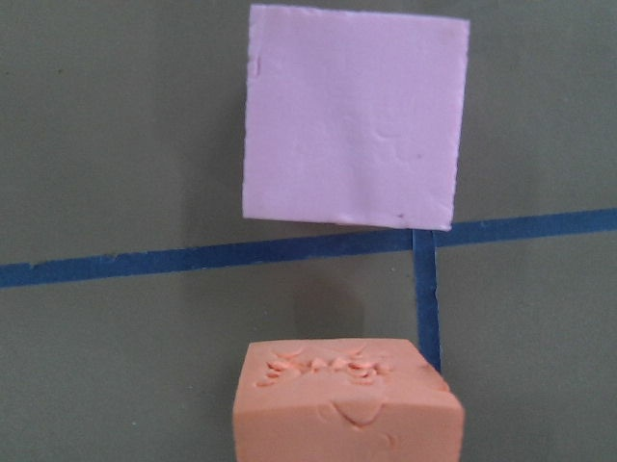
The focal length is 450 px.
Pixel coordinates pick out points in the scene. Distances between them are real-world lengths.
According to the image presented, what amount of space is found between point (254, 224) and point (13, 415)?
0.447ft

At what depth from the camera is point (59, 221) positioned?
186 mm

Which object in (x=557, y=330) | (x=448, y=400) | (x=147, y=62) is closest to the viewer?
(x=448, y=400)

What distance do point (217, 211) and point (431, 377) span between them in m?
0.11

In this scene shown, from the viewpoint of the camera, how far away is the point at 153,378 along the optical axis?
0.641 ft

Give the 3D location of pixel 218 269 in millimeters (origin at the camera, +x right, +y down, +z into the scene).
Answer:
(-38, 15, 191)

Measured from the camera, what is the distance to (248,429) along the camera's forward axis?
11.6 centimetres

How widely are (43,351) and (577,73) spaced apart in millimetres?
256

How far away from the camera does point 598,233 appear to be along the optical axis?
0.20 metres

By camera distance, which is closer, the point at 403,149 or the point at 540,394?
the point at 403,149

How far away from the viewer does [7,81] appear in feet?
0.58

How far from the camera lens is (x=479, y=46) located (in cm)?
18.5

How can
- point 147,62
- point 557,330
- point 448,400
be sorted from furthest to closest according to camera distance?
1. point 557,330
2. point 147,62
3. point 448,400

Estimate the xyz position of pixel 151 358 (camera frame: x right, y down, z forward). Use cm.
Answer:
(-6.8, 5.5, 19.4)

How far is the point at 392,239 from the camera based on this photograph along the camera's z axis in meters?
0.19

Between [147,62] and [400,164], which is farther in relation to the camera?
[147,62]

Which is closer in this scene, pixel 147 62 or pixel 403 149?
pixel 403 149

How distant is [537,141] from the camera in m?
0.19

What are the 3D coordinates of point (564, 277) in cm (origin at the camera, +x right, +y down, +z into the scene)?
(11.3, 2.0, 19.7)

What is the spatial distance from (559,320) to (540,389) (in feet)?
0.11

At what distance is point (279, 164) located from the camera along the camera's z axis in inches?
5.05

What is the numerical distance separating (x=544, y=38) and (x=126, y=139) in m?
0.18

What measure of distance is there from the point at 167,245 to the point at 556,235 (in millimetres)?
168
